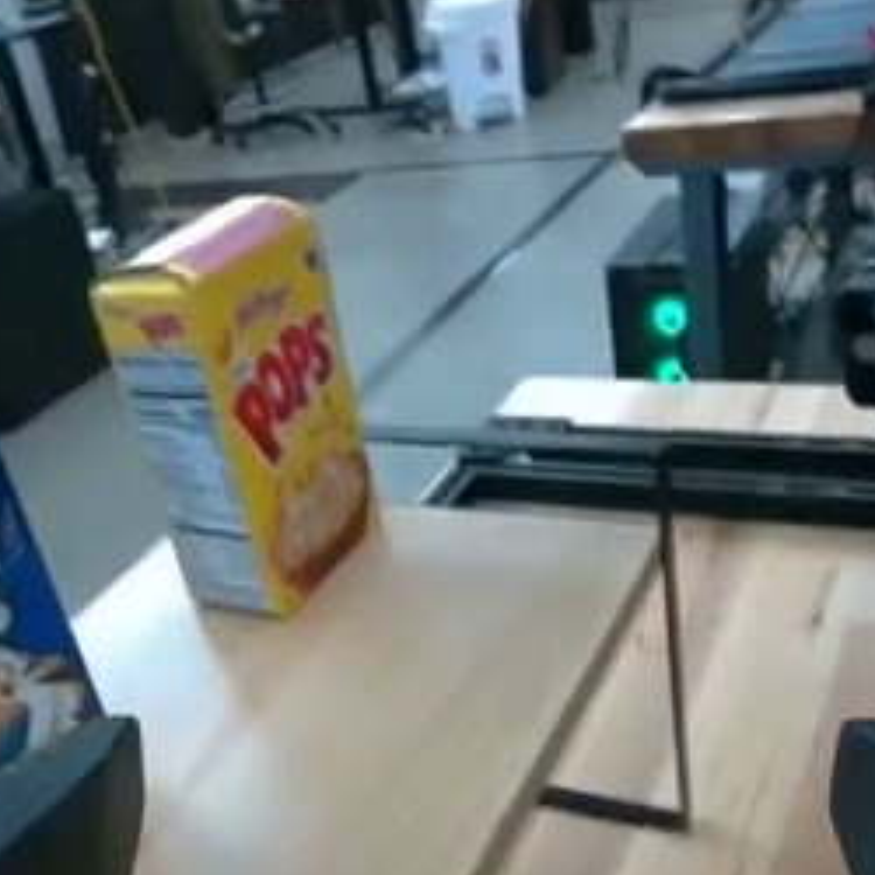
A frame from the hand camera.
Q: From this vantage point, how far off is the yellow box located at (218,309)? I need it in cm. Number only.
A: 34.8
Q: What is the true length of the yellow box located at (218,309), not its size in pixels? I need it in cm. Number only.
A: 12.8
